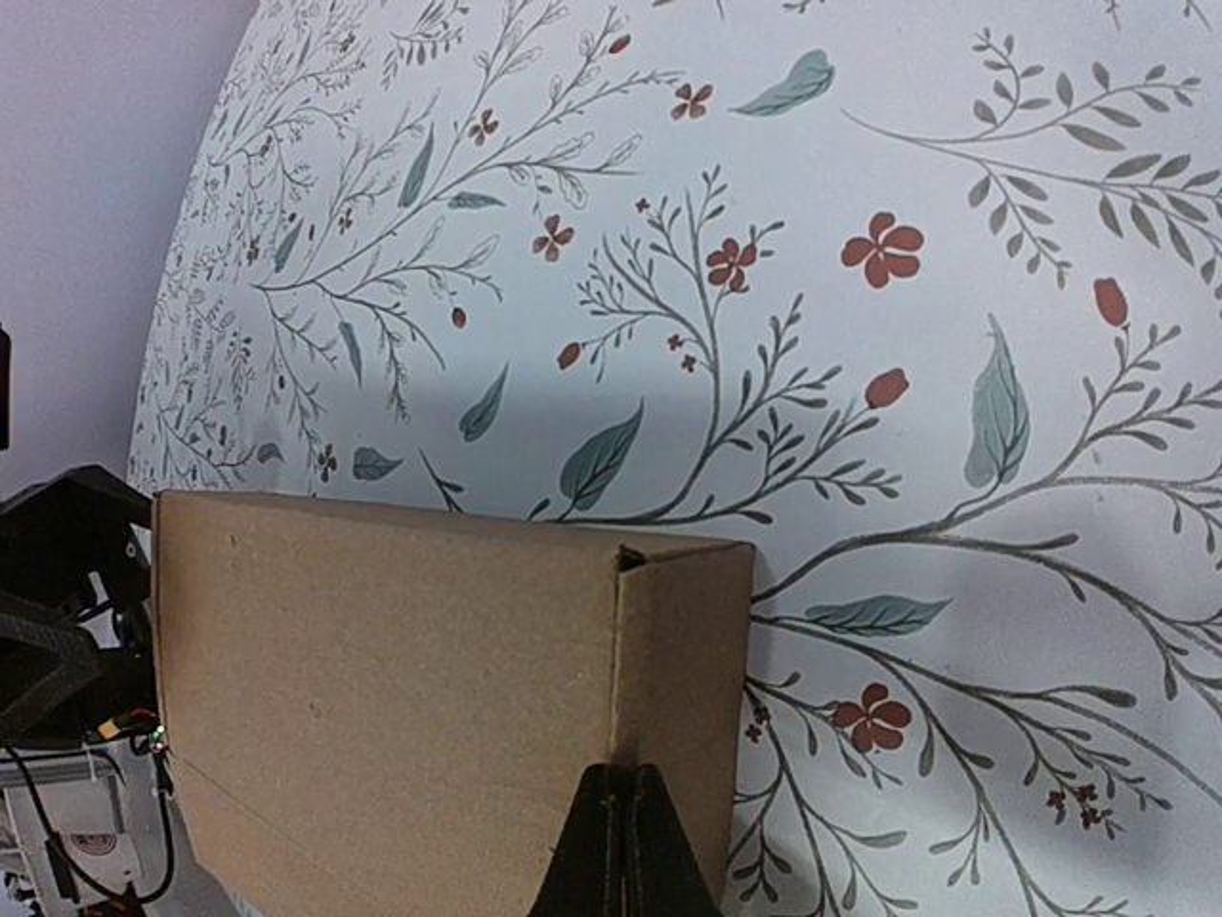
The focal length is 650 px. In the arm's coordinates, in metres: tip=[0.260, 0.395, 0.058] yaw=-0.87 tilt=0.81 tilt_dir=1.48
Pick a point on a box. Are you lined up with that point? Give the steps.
Box: at (396, 686)
Where the gripper would land if lowered vertically: (711, 739)
Error right in the image ≈ -0.047 m
Error up in the image ≈ 0.011 m
Image right, in the arm's axes = (cos(yaw), sin(yaw)) = (cos(-0.87), sin(-0.87)) = (0.645, -0.764)
Image up, in the arm's axes = (-sin(yaw), cos(yaw)) = (0.764, 0.645)
Move = error right × image right + error up × image up = -0.047 × (0.645, -0.764) + 0.011 × (0.764, 0.645) = (-0.022, 0.043) m
Target = tip + move = (0.260, 0.395) + (-0.022, 0.043) = (0.238, 0.438) m
Length of the move = √((-0.022)² + 0.043²) = 0.048 m
Lined up (within 0.02 m)? 0.048 ≥ 0.02, so no
